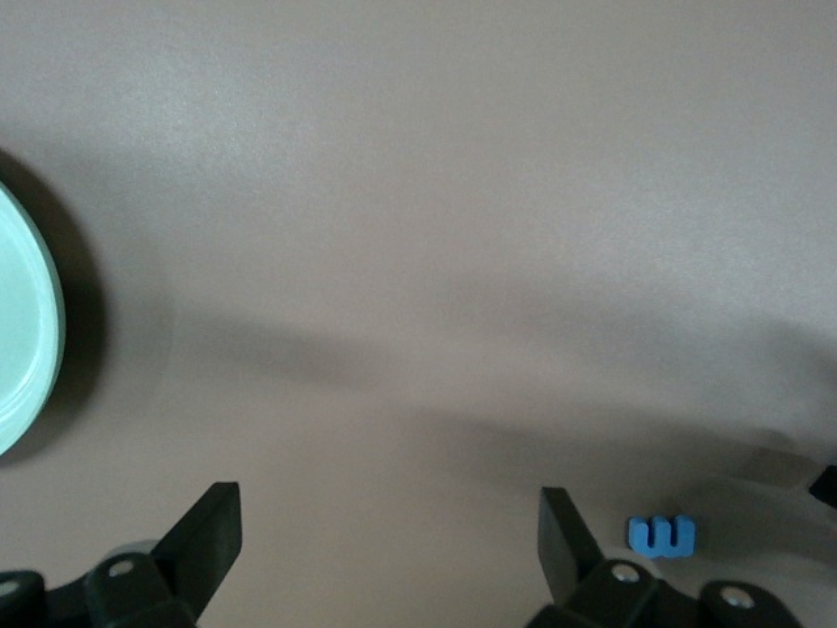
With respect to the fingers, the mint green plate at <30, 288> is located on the left.
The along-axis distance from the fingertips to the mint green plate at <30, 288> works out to 11 cm.
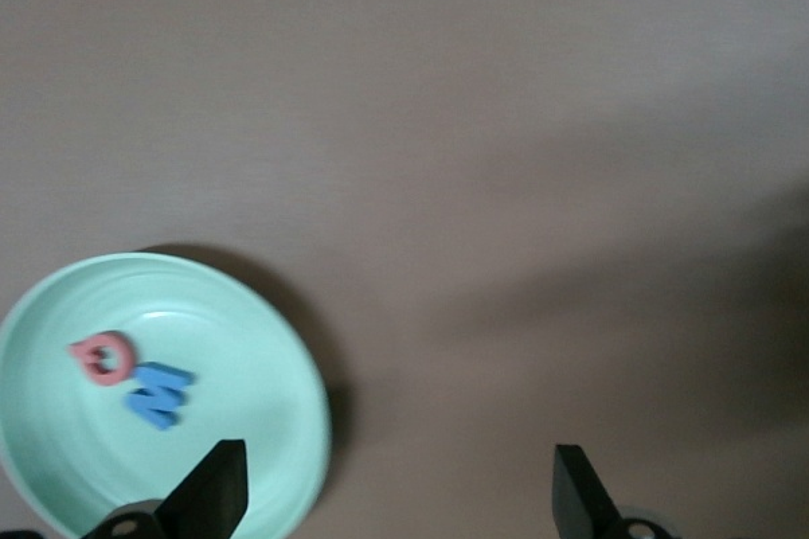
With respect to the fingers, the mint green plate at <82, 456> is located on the left.
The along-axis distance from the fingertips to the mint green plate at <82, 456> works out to 16 cm.
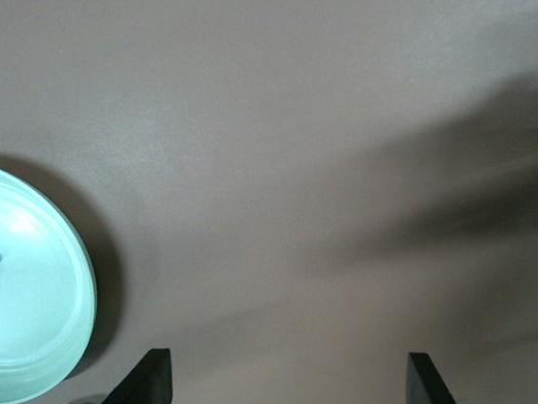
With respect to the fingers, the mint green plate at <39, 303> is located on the left.
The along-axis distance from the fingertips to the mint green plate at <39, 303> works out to 16 cm.
